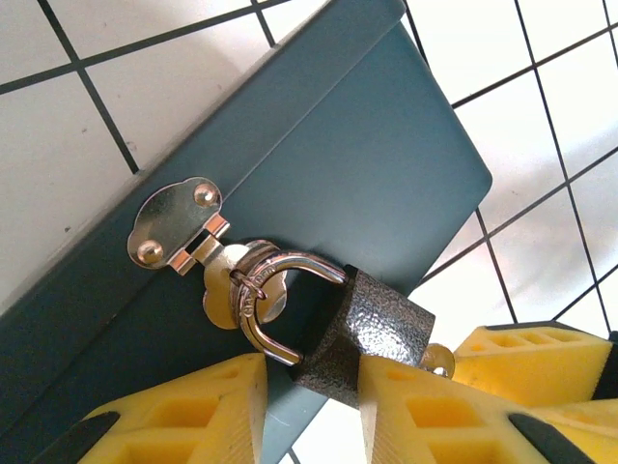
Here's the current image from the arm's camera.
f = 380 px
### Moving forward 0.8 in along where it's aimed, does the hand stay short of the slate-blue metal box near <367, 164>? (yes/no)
yes

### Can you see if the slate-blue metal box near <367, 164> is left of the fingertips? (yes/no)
no

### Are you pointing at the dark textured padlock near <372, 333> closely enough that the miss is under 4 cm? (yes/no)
yes

